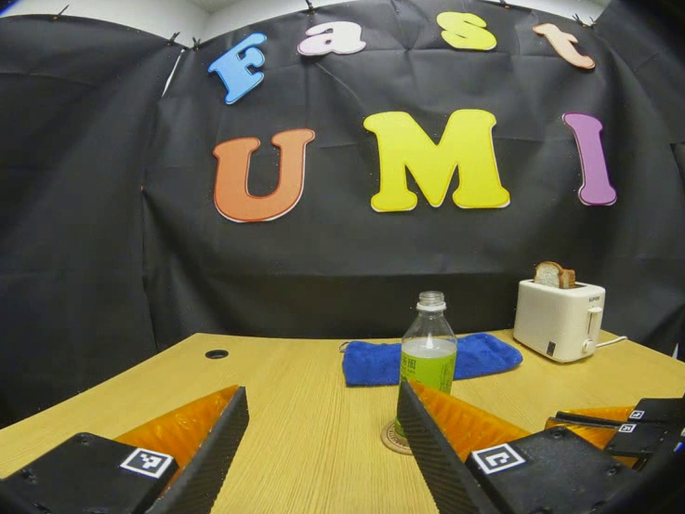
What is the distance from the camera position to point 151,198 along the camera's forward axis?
28.83 inches

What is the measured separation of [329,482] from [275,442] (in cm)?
9.5

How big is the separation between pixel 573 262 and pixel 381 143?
0.593 meters

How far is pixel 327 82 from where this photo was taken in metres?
0.714

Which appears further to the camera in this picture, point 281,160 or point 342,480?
point 281,160

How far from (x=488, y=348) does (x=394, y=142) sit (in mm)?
550

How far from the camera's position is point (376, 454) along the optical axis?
0.248m

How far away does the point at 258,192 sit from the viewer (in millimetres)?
712

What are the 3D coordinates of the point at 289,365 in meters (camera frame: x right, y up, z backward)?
(-0.096, -0.230, -0.512)

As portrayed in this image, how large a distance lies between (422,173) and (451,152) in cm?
9.7

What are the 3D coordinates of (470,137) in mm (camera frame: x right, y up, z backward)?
(317, 332, -624)

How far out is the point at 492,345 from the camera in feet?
1.650

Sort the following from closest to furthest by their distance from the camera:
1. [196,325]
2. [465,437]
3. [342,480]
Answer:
[465,437] → [342,480] → [196,325]

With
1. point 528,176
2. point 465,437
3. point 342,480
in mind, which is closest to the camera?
point 465,437

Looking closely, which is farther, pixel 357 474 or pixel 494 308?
pixel 494 308

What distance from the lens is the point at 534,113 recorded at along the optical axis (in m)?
0.587

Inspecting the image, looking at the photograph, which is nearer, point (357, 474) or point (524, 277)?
point (357, 474)

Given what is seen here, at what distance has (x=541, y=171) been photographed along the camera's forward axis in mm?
590

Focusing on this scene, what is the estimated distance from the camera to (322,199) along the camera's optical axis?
68.4cm

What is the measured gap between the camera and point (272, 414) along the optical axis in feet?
1.109

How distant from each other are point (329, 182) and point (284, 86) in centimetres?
40.5

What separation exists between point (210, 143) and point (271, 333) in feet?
2.097

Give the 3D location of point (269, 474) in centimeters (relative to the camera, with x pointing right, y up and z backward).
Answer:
(-6.7, -24.2, -21.0)
